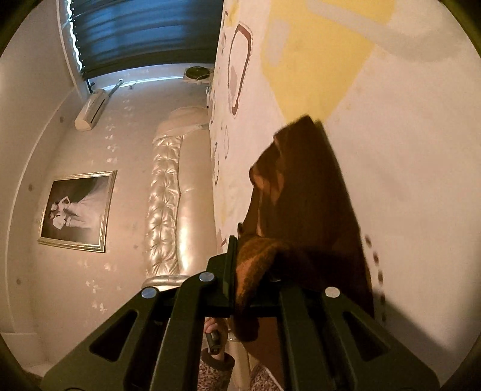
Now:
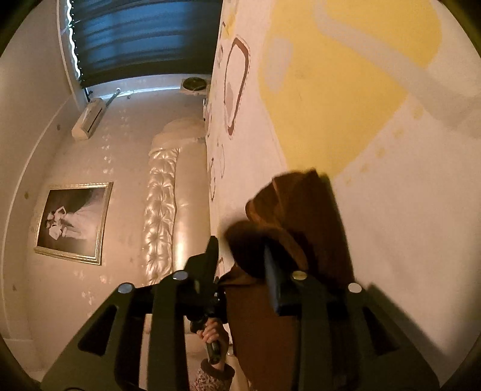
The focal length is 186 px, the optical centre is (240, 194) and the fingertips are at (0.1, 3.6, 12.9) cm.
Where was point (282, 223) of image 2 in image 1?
[283, 172]
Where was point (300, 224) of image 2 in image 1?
[299, 166]
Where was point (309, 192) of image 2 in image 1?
[305, 134]
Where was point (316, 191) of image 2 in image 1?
[311, 133]
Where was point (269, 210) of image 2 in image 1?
[271, 167]
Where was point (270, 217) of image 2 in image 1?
[272, 172]
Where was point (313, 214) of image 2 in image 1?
[309, 152]
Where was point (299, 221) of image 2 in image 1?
[298, 164]
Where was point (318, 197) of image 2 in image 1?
[313, 137]
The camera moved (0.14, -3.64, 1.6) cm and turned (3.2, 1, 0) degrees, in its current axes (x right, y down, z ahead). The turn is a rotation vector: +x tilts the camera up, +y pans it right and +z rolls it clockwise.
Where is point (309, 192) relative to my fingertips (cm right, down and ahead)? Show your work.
Same point in image 1: (305, 134)
Lens distortion: too large to triangulate
Estimated depth ≈ 11.4 cm
Right of the camera ≈ 4.5 cm
Down from the camera ≈ -0.2 cm
From the fingertips = (right, down, depth) − fingertips = (4.5, -0.2, 11.4) − (0.1, 3.6, 12.9) = (4.4, -3.8, -1.5) cm
Is that point where the fingertips would close? no
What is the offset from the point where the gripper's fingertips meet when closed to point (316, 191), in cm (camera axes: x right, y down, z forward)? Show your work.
Same point in image 1: (311, 133)
Lens distortion: too large to triangulate
Estimated depth ≈ 11.2 cm
Right of the camera ≈ 4.9 cm
Down from the camera ≈ -0.2 cm
From the fingertips = (right, down, depth) − fingertips = (4.9, -0.2, 11.2) − (0.1, 3.6, 12.9) = (4.8, -3.8, -1.7) cm
Is that point where the fingertips would close? no
